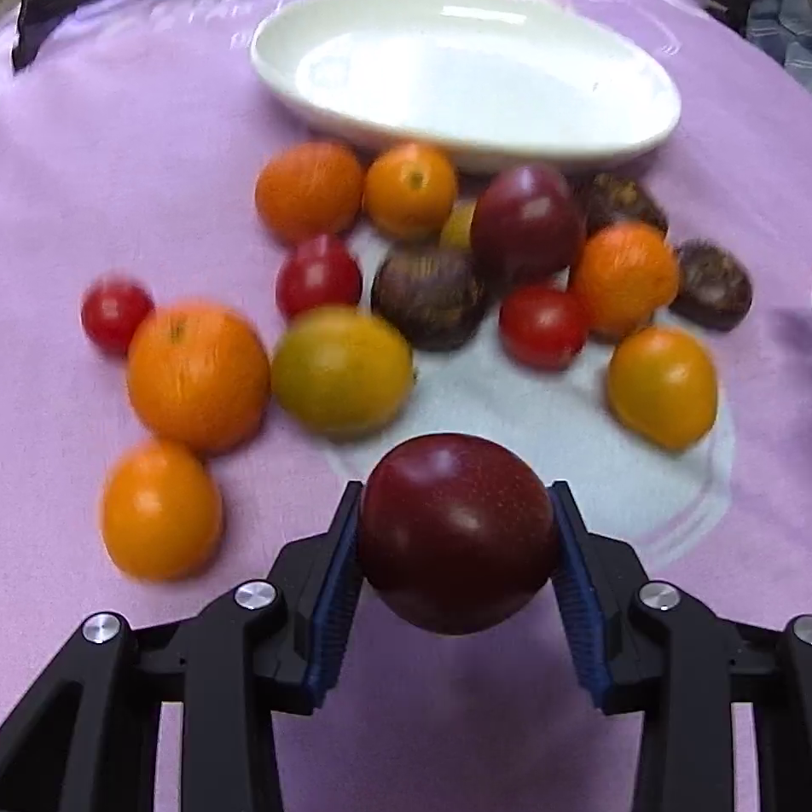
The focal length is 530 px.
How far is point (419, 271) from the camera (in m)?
0.175
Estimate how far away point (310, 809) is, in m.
0.098
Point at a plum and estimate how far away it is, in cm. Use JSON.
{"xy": [454, 532], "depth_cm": 9.3}
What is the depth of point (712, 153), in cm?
29.0
